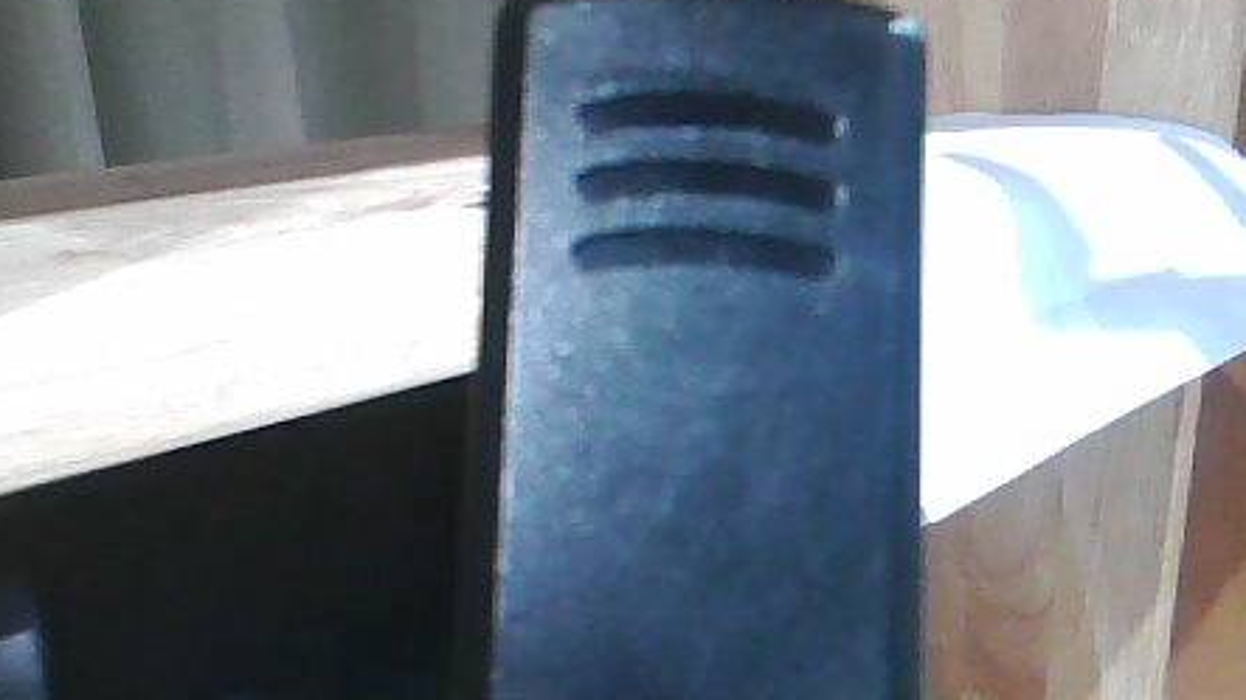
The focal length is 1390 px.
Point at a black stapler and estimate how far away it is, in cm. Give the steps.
Position in the image: (693, 431)
Edge pixels: (471, 600), (918, 600)
Size in the image = 918 − 471 = 447 px
Physical size ≈ 2.9 cm
Distance from the camera = focal length × physical size ÷ size in the image = 1390 × 2.9 ÷ 447 = 9.0 cm
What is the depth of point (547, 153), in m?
0.09
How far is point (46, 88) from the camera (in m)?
0.63
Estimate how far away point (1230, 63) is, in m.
0.61
